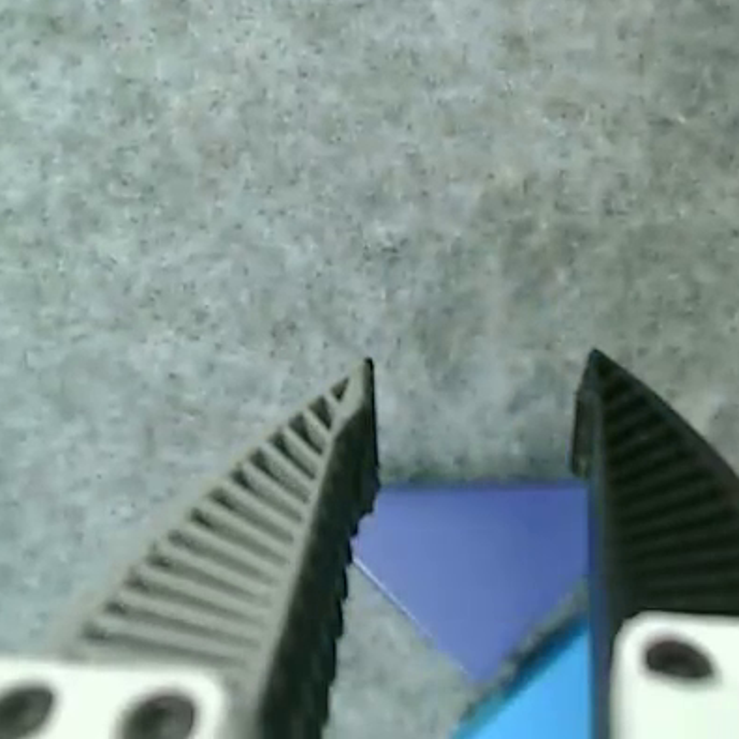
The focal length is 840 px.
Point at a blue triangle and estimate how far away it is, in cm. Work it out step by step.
Location: (478, 560)
Edge pixels: (408, 614), (533, 482)
Span in pixels = √((533 − 408)² + (614 − 482)²) = 182 px
Real span ≈ 3.1 cm
Depth = focal length × real span ÷ span in pixels = 840 × 3.1 ÷ 182 = 14.3 cm
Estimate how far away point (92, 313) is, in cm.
15.2
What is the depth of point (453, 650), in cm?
14.5
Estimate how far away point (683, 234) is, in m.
0.156
